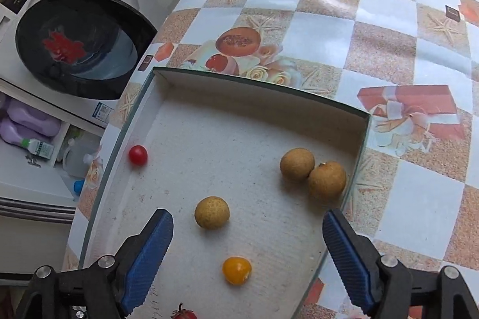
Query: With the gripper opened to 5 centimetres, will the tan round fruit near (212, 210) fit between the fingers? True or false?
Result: true
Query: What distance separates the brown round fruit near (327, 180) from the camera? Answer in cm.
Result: ~15.1 centimetres
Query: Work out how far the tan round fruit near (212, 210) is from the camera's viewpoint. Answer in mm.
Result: ~171 millimetres
